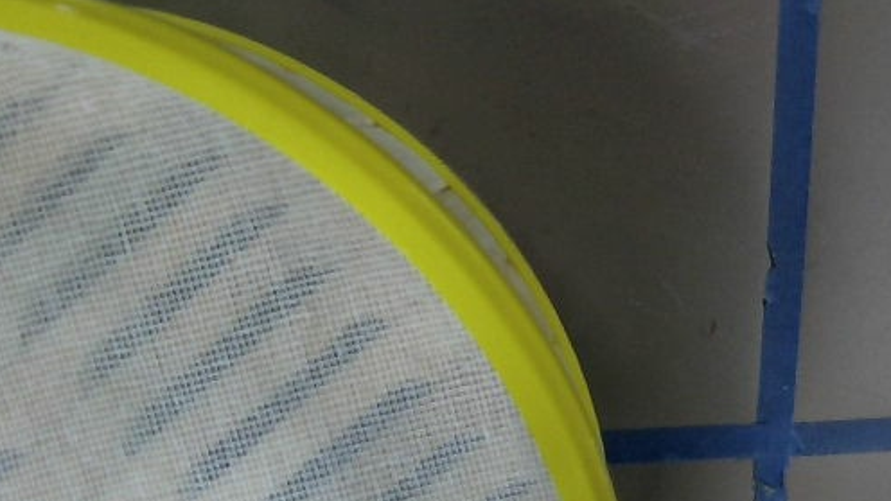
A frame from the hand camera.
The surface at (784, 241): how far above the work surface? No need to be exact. 0 cm
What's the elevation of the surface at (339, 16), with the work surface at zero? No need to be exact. 0 cm
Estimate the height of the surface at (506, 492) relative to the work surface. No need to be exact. 4 cm
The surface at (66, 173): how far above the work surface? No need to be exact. 2 cm
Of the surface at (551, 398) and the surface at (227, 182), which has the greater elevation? the surface at (551, 398)
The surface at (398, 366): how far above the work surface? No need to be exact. 3 cm
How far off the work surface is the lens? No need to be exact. 20 cm
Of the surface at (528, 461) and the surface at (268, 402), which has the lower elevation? the surface at (268, 402)
